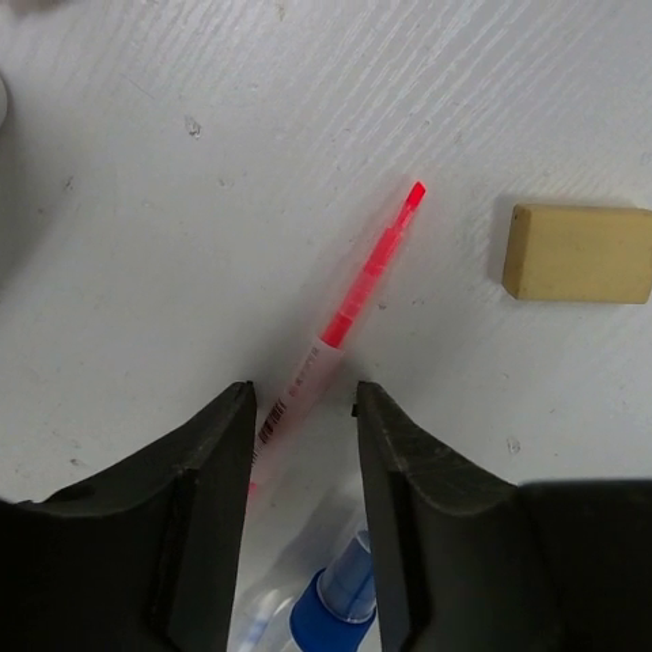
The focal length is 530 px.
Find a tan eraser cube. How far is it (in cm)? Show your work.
Position in the image: (571, 251)
Edges: (583, 301), (587, 207)
Span in the image = sqrt((587 - 583)^2 + (301 - 207)^2) = 94 px
Real span ≈ 2.2 cm
Distance from the camera = focal length * real span / span in the image = 530 * 2.2 / 94 = 12.4 cm
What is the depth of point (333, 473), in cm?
16.1
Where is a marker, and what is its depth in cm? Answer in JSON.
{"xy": [314, 374], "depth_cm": 14.8}
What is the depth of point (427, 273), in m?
0.137
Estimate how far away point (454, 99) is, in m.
0.121
